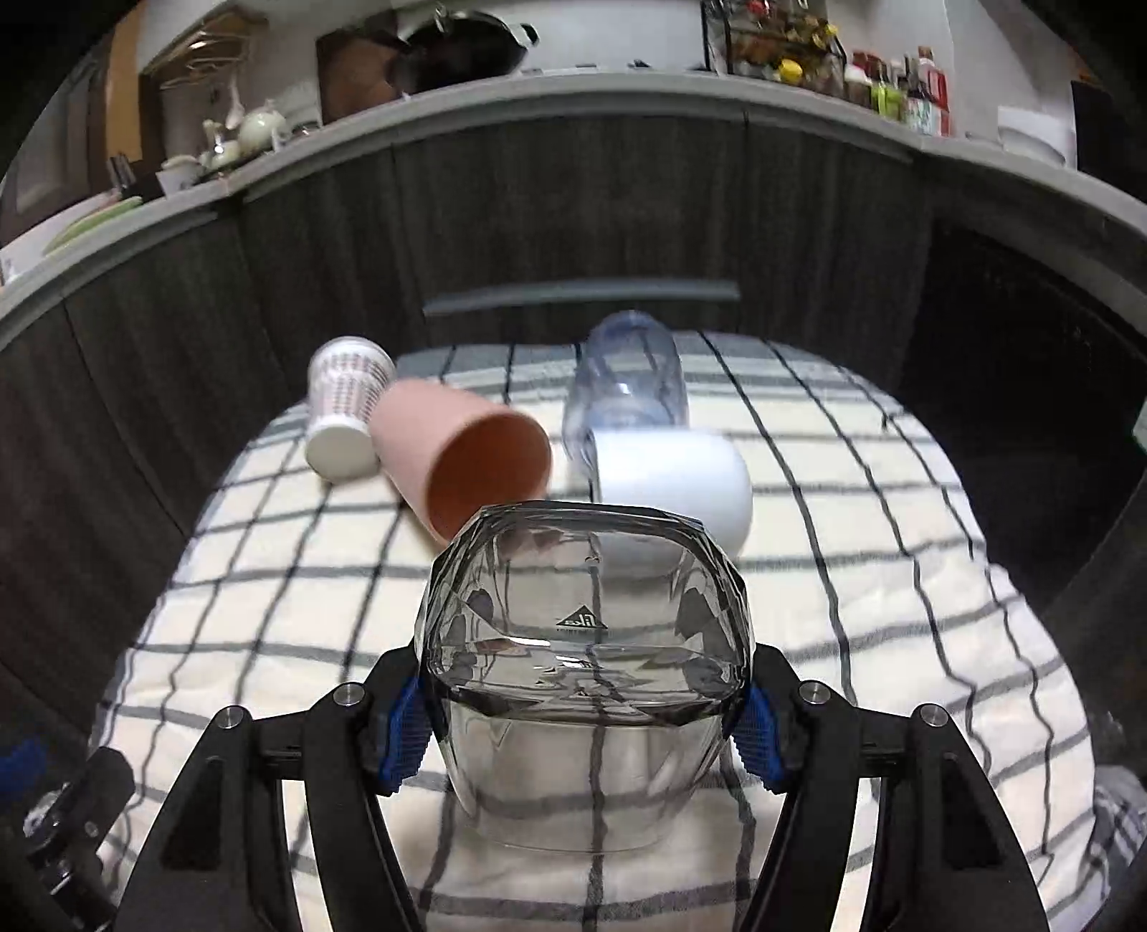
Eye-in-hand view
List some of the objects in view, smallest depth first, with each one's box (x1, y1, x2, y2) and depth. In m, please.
1. white cup: [589, 428, 753, 557], 0.172 m
2. pink cup: [369, 379, 551, 543], 0.237 m
3. white cup: [305, 337, 395, 482], 0.272 m

